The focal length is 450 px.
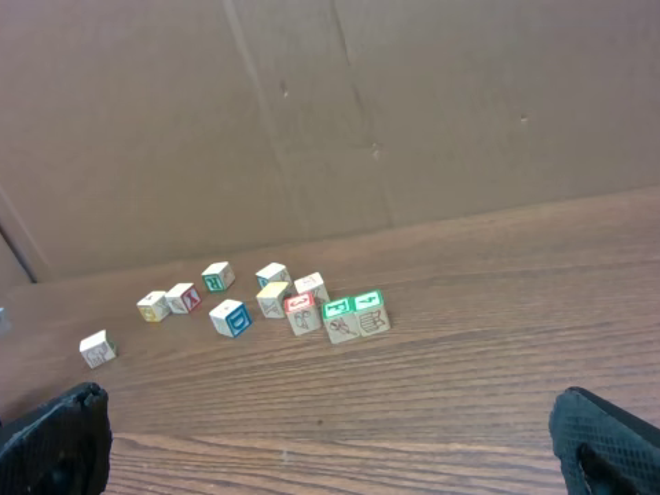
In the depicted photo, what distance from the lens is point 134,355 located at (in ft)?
1.794

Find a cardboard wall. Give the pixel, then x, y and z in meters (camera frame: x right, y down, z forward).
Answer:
(457, 112), at (0.159, -0.170, 0.553)

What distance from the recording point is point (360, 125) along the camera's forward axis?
60.0 centimetres

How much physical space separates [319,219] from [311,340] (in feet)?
0.880

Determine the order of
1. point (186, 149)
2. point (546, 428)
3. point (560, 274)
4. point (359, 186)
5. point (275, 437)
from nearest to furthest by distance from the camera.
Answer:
point (546, 428) < point (275, 437) < point (560, 274) < point (359, 186) < point (186, 149)

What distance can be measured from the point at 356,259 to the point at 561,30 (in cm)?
35.4

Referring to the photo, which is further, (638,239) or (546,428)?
(638,239)

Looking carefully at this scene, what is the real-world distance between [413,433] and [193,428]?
0.198 m

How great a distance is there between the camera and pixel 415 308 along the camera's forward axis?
452 millimetres

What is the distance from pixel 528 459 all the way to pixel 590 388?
0.239 feet

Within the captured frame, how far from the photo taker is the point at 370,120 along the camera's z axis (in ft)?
1.942

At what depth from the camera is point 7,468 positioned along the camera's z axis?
63mm

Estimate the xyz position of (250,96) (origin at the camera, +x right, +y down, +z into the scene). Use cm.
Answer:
(-11.1, -21.2, 63.0)

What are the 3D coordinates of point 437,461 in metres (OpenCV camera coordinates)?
(0.071, 0.140, 0.290)

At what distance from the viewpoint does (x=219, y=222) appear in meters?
0.756

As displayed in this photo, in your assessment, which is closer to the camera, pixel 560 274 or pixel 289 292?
pixel 560 274

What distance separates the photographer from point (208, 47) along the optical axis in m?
0.617

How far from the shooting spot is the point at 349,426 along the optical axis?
13.38 inches
